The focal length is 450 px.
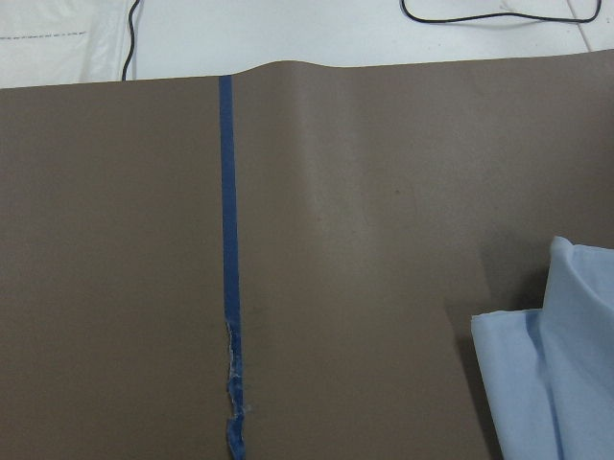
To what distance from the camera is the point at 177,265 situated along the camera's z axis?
301 millimetres

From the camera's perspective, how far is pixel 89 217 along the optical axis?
12.36 inches

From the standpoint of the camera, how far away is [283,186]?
325mm

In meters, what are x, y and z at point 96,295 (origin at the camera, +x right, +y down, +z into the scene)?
(-0.138, 0.041, 0.293)

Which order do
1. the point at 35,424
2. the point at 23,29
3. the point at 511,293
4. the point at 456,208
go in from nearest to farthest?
the point at 35,424
the point at 511,293
the point at 456,208
the point at 23,29

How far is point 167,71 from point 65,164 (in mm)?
214

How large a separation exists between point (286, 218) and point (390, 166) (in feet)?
0.29

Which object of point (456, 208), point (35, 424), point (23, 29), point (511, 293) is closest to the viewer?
point (35, 424)

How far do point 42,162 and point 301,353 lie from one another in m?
0.24

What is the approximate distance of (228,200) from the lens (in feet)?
1.05

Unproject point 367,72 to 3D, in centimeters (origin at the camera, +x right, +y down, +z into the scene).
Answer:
(5.0, -13.2, 36.7)

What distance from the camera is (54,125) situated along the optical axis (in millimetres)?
343

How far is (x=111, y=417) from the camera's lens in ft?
0.87

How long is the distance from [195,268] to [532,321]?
0.22 m

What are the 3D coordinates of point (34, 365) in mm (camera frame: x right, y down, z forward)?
(-169, 82, 275)

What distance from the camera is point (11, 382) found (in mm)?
271

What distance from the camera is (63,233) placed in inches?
12.17

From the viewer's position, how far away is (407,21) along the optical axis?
0.53m

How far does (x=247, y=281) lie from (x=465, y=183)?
0.17 m

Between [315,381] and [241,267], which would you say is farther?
[241,267]

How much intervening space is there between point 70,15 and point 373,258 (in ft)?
1.56

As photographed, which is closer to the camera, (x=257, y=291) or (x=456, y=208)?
(x=257, y=291)

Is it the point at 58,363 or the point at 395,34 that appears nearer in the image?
the point at 58,363
